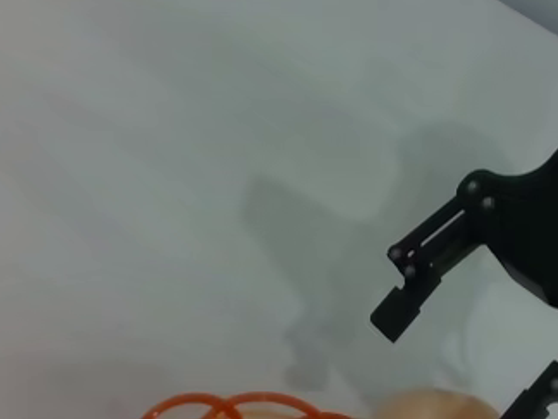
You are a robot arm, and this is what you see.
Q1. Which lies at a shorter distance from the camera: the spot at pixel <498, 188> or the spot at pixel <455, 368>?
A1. The spot at pixel <498, 188>

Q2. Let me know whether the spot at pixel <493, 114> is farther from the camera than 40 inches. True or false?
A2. False

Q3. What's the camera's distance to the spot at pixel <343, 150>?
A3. 23.9 inches

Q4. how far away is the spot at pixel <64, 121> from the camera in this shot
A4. 20.6 inches

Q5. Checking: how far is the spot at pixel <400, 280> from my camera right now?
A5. 21.2 inches

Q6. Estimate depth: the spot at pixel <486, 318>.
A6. 21.4 inches

